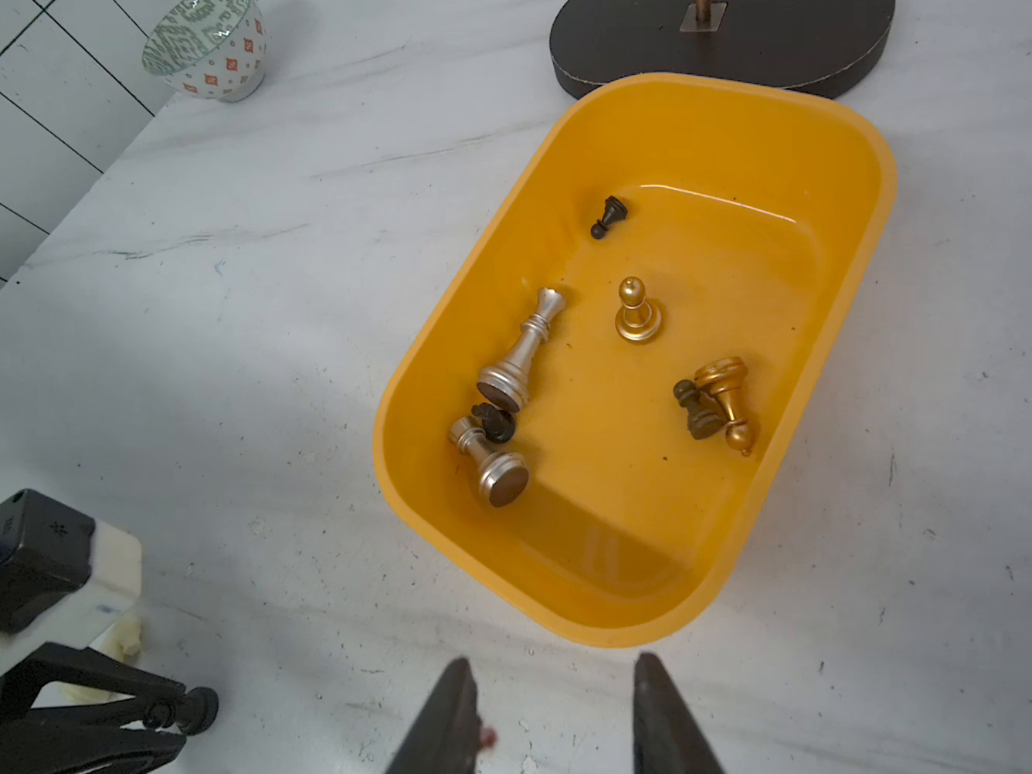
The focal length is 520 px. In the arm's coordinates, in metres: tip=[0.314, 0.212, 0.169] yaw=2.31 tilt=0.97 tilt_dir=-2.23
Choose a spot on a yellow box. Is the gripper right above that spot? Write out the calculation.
Yellow box: pixel (639, 626)
Where the gripper would land: (635, 687)
Error right in the image ≈ 0.008 m
Error up in the image ≈ 0.017 m
Image right, in the arm's axes = (cos(yaw), sin(yaw)) = (cos(2.31), sin(2.31)) = (-0.674, 0.739)
Image up, in the arm's axes = (-sin(yaw), cos(yaw)) = (-0.739, -0.674)
Move = error right × image right + error up × image up = 0.008 × (-0.674, 0.739) + 0.017 × (-0.739, -0.674) = (-0.018, -0.006) m
Target = tip + move = (0.314, 0.212) + (-0.018, -0.006) = (0.296, 0.206) m
Length of the move = √((-0.018)² + (-0.006)²) = 0.019 m
Lined up (within 0.02 m)? 0.019 < 0.02, so yes
